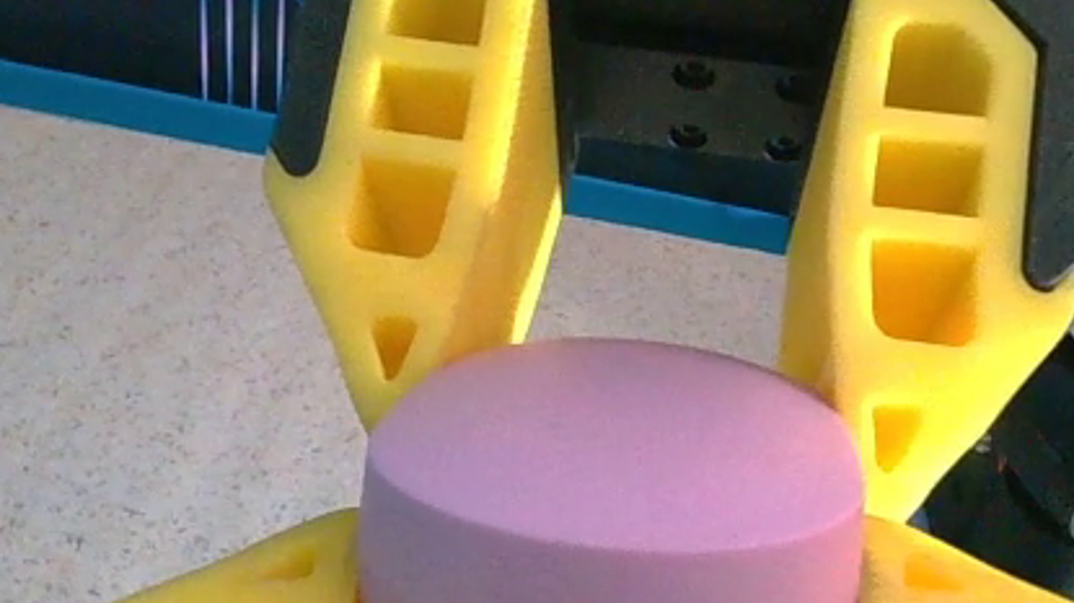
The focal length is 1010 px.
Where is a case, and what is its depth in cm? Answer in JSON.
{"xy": [606, 593], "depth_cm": 6.2}
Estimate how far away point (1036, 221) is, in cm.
9.9
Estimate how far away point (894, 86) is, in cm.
11.1
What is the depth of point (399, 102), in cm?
11.2
